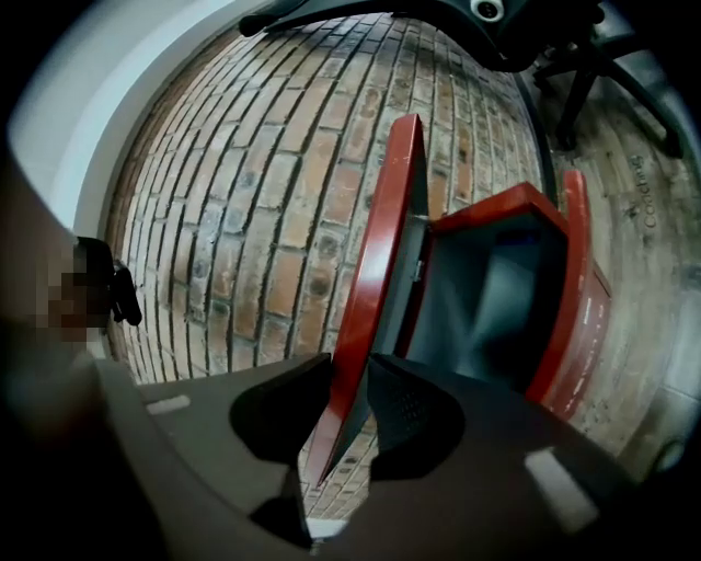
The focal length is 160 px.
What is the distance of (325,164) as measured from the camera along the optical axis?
0.876 ft

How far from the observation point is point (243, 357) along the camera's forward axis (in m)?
0.28

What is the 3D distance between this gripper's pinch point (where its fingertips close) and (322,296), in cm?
18.0

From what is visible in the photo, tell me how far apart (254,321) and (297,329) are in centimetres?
8.3

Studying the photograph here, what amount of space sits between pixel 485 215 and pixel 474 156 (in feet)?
1.01

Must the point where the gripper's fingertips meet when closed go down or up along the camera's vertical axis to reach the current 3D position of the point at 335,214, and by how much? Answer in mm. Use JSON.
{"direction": "up", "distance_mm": 158}

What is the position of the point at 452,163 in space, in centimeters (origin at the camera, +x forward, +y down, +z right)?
(28.4, -24.1, 22.0)

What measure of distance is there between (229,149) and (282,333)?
15.56 inches

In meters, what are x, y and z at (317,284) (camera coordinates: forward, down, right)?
(0.279, 0.016, -0.059)

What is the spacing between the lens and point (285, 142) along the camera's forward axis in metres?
0.26

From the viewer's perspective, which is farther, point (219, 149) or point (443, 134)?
point (443, 134)

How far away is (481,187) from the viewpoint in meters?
0.29

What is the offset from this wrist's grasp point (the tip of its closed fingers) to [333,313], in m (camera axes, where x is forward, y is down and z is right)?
(0.177, 0.015, -0.024)

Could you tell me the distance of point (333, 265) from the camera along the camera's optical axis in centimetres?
27.9

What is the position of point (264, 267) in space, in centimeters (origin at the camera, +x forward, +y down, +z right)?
(27.1, -1.3, -15.3)

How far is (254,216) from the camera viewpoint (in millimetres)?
265

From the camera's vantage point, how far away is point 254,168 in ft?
0.85

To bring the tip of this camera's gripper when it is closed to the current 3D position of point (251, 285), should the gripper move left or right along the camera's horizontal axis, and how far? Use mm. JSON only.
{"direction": "left", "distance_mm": 173}

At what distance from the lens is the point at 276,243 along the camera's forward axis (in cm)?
27.0

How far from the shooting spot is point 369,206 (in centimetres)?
27.7

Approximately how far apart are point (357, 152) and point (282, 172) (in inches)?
5.73

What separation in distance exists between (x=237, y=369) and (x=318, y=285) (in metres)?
0.26

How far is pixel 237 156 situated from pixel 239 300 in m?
0.29
